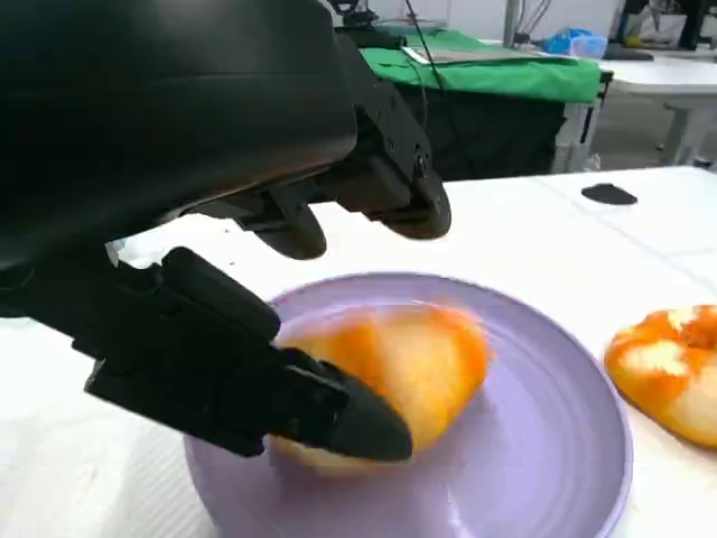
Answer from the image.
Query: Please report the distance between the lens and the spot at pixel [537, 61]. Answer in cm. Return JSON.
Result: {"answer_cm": 81.4}
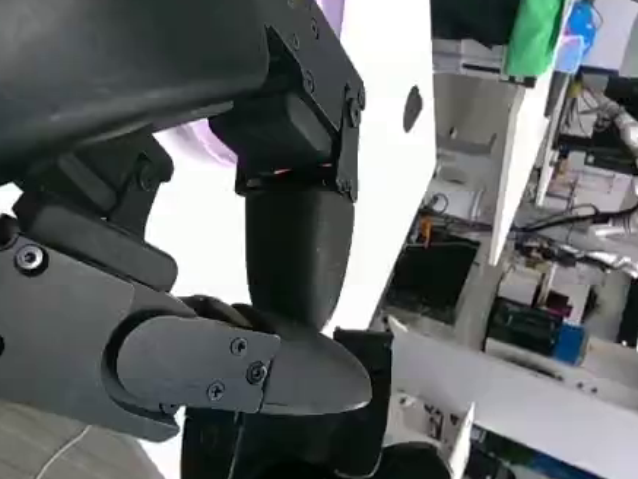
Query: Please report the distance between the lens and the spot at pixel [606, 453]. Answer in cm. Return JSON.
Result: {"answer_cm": 266.2}
